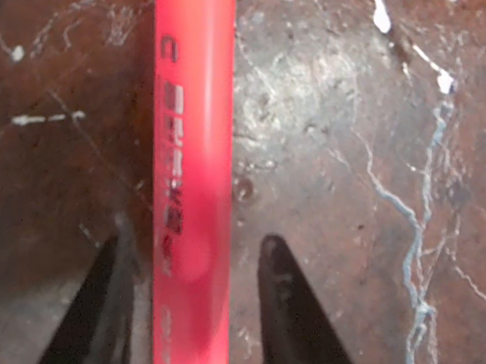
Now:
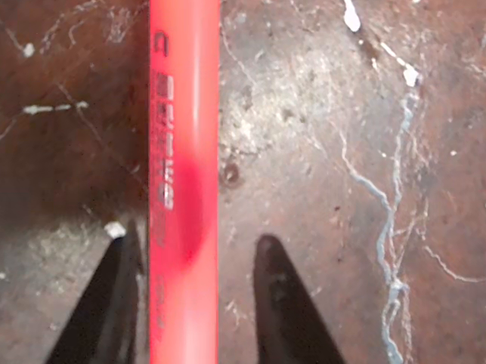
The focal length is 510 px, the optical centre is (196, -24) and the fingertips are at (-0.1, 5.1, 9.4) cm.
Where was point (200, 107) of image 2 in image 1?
[212, 115]
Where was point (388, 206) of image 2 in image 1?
[416, 224]
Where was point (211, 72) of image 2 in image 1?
[225, 76]
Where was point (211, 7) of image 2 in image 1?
[225, 4]
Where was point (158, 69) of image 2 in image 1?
[165, 77]
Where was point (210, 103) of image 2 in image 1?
[223, 110]
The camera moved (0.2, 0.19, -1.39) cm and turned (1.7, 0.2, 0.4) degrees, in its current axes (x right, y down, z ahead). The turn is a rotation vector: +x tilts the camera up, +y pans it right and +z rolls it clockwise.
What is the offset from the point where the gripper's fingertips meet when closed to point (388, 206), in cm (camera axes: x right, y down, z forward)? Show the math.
Match in image 1: (416, 224)
Lens distortion: small
With the camera's turn undone = (416, 224) rotated by (-1.7, -0.2, -0.4) degrees = (419, 241)
Shift in y = 241 - 206 = 35 px
Pixels from centre = 241 - (-24) = 265 px
Depth = (focal length * move down - pixels from centre * move ahead) / shift = (510 * 0.19 - 265 * (-1.39)) / 35 = (96.9 - (-368.35)) / 35 = 465.25 / 35 = 13.3 cm
Right of the camera ≈ 5.0 cm
Down from the camera ≈ 5.6 cm
Offset = (right, down, depth) - fingertips = (5.0, 5.6, 13.3) - (-0.1, 5.1, 9.4) = (5.1, 0.5, 3.9) cm
Between the fingers? no
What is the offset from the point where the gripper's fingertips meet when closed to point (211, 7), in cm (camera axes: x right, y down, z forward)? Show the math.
Match in image 1: (225, 4)
Lens distortion: small
With the camera's turn undone = (225, 4) rotated by (-1.7, -0.2, -0.4) degrees = (224, 19)
Shift in x = 224 - 211 = 13 px
Pixels from centre = 224 - 196 = 28 px
Depth = (focal length * move right - pixels from centre * move ahead) / shift = (510 * 0.2 - 28 * (-1.39)) / 13 = (102 - (-38.92)) / 13 = 140.92 / 13 = 10.8 cm
Right of the camera = (x - centre x) * depth / focal length = (211 - 196) * 10.8 / 510 = 0.3 cm
Down from the camera = (y - centre y) * depth / focal length = (7 - (-24)) * 10.8 / 510 = 0.7 cm
Offset = (right, down, depth) - fingertips = (0.3, 0.7, 10.8) - (-0.1, 5.1, 9.4) = (0.4, -4.4, 1.4) cm
Between the fingers? no
